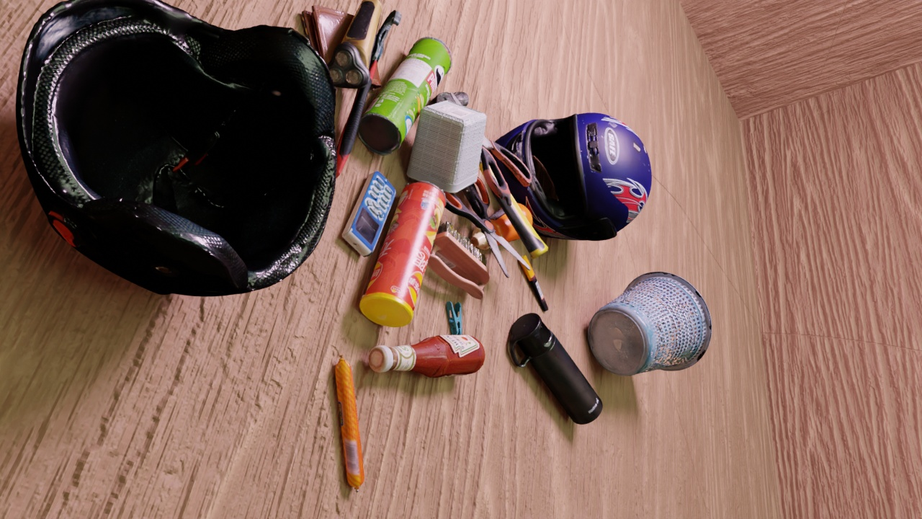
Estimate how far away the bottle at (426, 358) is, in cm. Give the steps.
Edges: (367, 363), (484, 350)
Physical span across the view ≈ 16.4 cm
Span in the image = √((484 - 367)² + (363 - 350)²) = 118 px
Focal length ≈ 660 px
Distance from the camera = focal length · physical span / span in the image = 660 · 16.4 / 118 = 91.7 cm
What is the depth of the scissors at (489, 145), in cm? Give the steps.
Edges: (445, 92), (531, 183)
Physical span across the view ≈ 21.0 cm
Span in the image = √((531 - 445)² + (183 - 92)²) = 125 px
Distance from the camera = focal length · physical span / span in the image = 660 · 21.0 / 125 = 110.9 cm
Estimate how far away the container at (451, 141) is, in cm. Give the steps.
Edges: (462, 105), (442, 190)
Physical span across the view ≈ 13.3 cm
Span in the image = √((462 - 442)² + (190 - 105)²) = 87 px
Distance from the camera = focal length · physical span / span in the image = 660 · 13.3 / 87 = 100.9 cm
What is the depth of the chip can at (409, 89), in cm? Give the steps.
Edges: (442, 42), (368, 149)
Physical span across the view ≈ 19.9 cm
Span in the image = √((442 - 368)² + (149 - 42)²) = 130 px
Distance from the camera = focal length · physical span / span in the image = 660 · 19.9 / 130 = 101.0 cm
